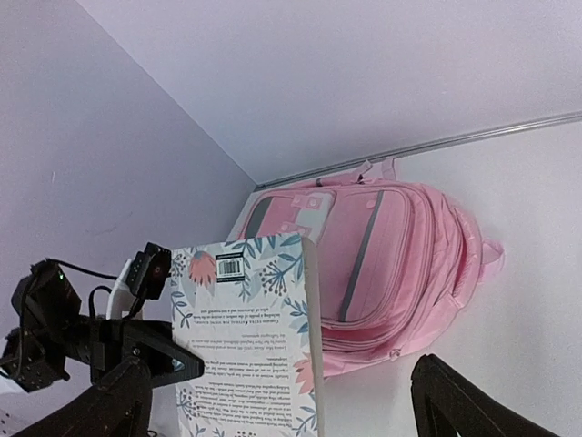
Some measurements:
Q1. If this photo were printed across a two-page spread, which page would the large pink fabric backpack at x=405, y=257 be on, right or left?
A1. Right

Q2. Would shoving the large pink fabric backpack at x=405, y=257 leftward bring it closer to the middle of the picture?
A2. Yes

